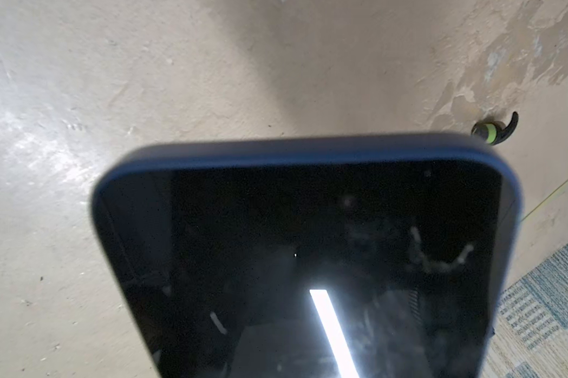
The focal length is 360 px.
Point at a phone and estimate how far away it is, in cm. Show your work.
Pixel: (329, 315)
Opposite edges: (146, 342), (490, 331)
Size in the image = √((490 − 146)² + (342 − 331)²) = 344 px
Real size ≈ 7.0 cm
Depth = focal length × real size / size in the image = 360 × 7.0 / 344 = 7.3 cm
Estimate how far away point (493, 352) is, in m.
0.655
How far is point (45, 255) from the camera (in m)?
0.154
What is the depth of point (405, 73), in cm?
18.5
